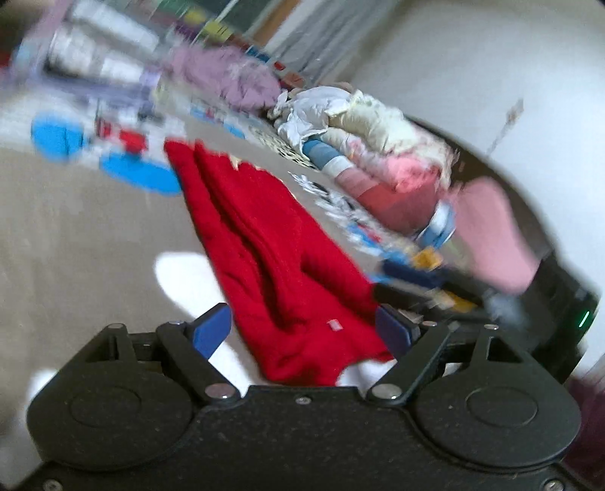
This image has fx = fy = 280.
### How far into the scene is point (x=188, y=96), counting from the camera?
The depth is 851 millimetres.

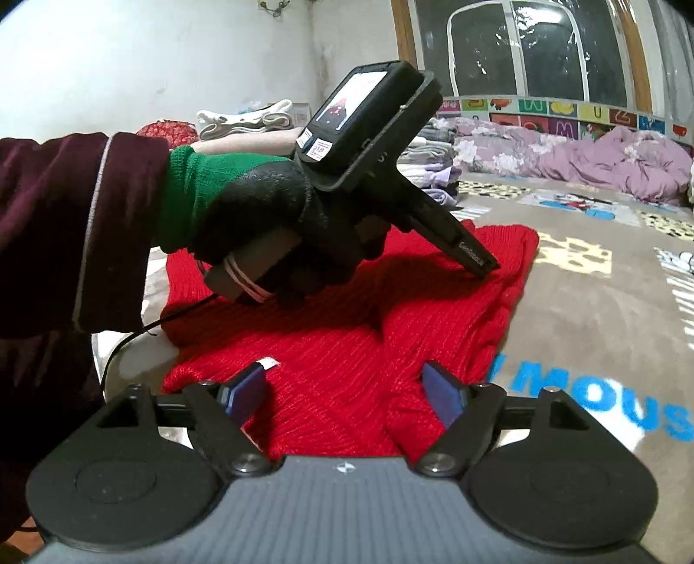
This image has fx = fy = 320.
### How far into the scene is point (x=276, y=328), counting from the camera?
The depth is 202 millimetres.

